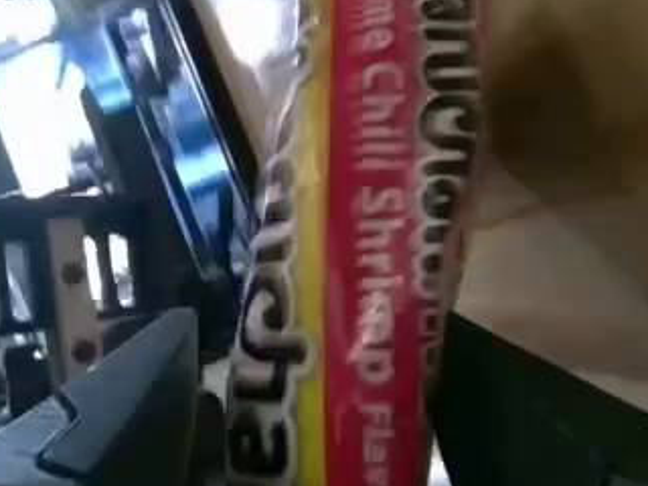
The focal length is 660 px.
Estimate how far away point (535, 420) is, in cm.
7.0
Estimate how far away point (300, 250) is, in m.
0.085
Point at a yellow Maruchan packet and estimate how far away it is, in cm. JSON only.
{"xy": [365, 187], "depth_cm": 8.3}
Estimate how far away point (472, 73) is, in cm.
8.2
